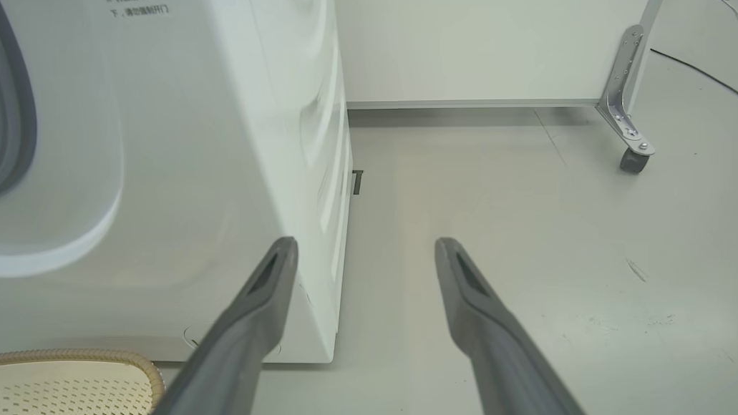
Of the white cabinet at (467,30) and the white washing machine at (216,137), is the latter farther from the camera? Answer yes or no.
No.
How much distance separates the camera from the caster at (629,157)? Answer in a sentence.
That's 69.6 cm.
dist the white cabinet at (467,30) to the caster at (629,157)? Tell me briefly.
Roughly 39.9 cm.
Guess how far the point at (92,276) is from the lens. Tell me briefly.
Roughly 29.1 cm.
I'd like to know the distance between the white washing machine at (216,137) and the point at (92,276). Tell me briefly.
20.9 cm or so.
